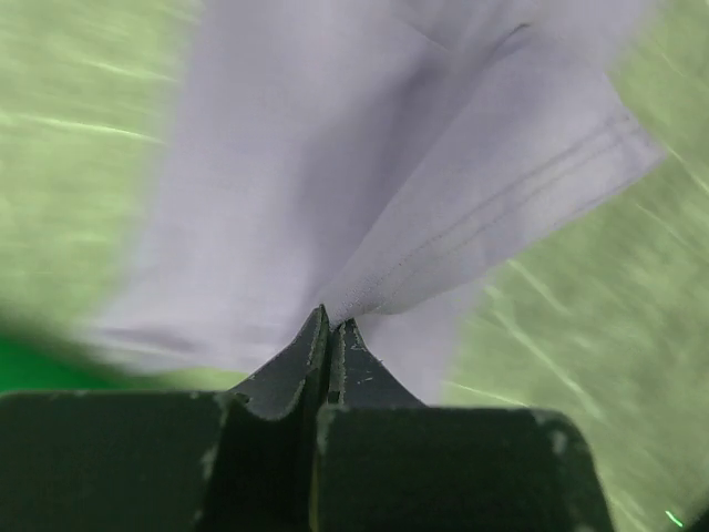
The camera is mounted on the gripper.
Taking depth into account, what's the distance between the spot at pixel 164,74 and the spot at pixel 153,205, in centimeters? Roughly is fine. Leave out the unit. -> 7
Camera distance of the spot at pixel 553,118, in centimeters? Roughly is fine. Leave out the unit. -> 23
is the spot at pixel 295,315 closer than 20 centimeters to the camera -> No
